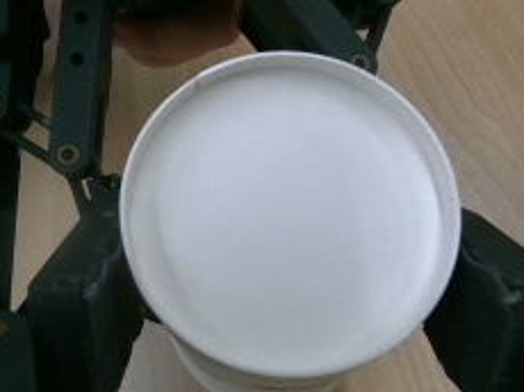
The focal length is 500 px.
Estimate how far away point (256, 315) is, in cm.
7.7
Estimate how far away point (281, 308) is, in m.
0.077
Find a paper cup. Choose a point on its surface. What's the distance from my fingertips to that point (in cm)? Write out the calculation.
Where the fingertips would meet: at (275, 238), depth ≈ 11.2 cm
Paper cup: at (292, 210), depth ≈ 8.1 cm
Forward = object depth - fingertip depth = 8.1 - 11.2 = -3.1 cm
Right of the fingertips ≈ 0.0 cm
Down from the fingertips ≈ -0.6 cm
Distance = sqrt(forward^2 + right^2 + down^2) = sqrt((-3.1)^2 + 0.0^2 + (-0.6)^2) = 3.2 cm
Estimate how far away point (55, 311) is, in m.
0.069
